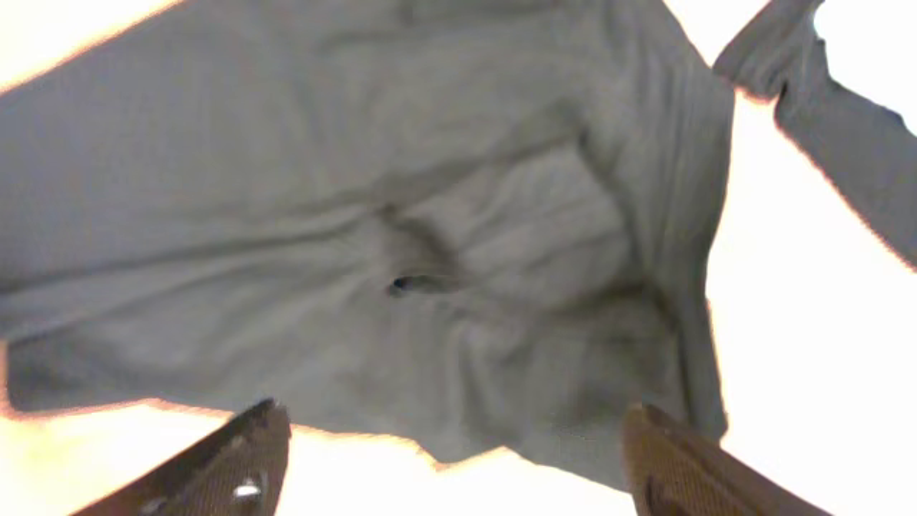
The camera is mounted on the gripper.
In this wrist-cam shot, is the black fabric located at x=361, y=205 right of the fingers?
Nope.
Find the distance between the black fabric located at x=361, y=205 and the camera. Measure in centimeters. Round it.
29 centimetres.
